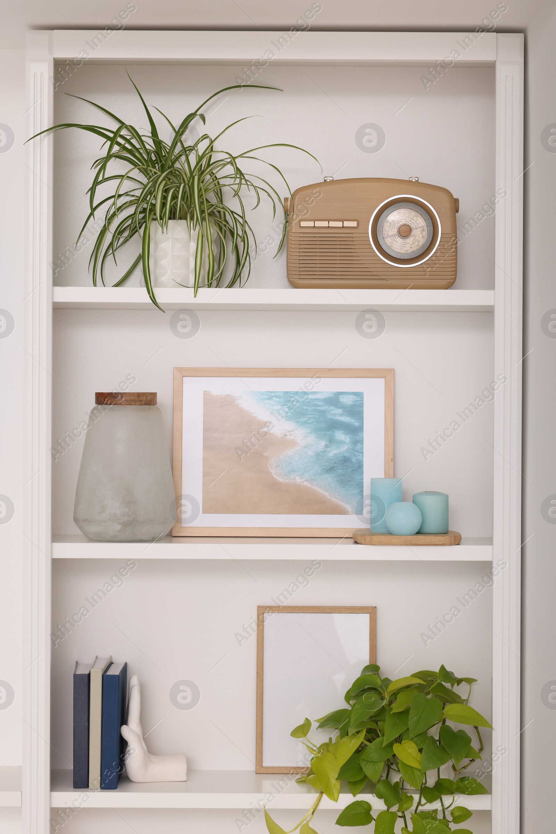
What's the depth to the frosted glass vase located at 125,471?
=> 1.61 meters.
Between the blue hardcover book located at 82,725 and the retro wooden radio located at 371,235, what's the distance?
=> 1.00 meters.
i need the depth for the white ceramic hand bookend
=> 1.64 meters.
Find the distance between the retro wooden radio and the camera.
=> 1.64 meters.
